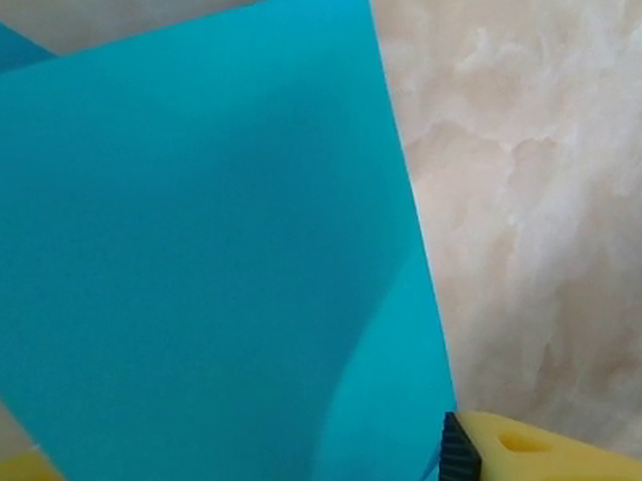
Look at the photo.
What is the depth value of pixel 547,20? 6.1 in
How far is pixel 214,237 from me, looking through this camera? 4.1 in
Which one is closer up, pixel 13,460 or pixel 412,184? pixel 13,460
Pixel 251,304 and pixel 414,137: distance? 2.0 in
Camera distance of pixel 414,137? 5.3 in
